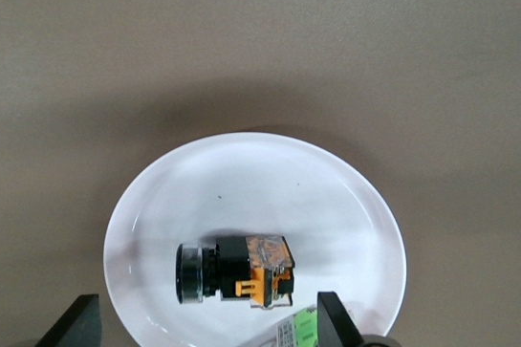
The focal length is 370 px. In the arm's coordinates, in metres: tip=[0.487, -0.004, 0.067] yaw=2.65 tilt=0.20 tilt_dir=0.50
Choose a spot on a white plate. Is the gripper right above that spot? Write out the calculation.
White plate: pixel (233, 183)
Spot straight below the gripper: (227, 224)
Gap right in the picture ≈ 0.004 m
Gap up in the picture ≈ 0.029 m
Picture right, in the arm's axes = (cos(yaw), sin(yaw)) = (cos(2.65), sin(2.65)) = (-0.882, 0.472)
Picture up, in the arm's axes = (-sin(yaw), cos(yaw)) = (-0.472, -0.882)
Move = gap right * picture right + gap up * picture up = 0.004 * (-0.882, 0.472) + 0.029 * (-0.472, -0.882) = (-0.017, -0.024) m
Goal = tip + move = (0.487, -0.004) + (-0.017, -0.024) = (0.470, -0.028) m
Distance to move = sqrt((-0.017)^2 + (-0.024)^2) = 0.029 m
Lined up (within 0.02 m)? 0.029 >= 0.02, so no
